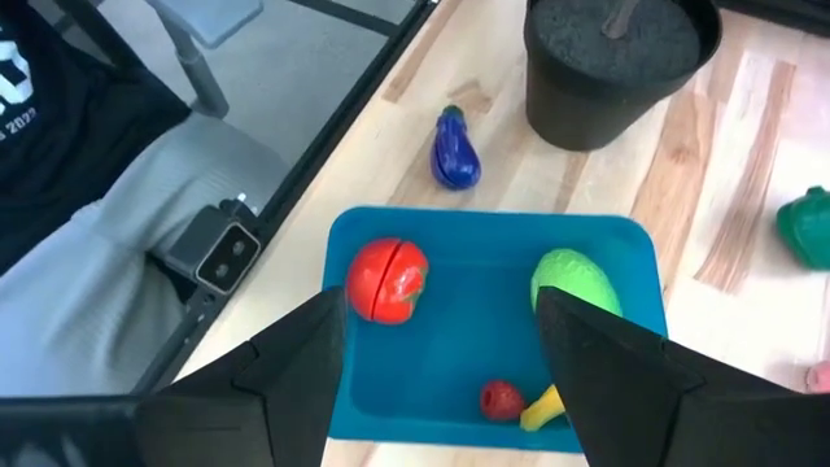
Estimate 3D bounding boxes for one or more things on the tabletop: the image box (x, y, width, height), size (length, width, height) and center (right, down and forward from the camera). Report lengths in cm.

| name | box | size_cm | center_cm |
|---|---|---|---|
| purple toy eggplant | [431, 105, 50, 84] | [6.3, 3.4, 2.9] | [3.0, -6.3, 32.7] |

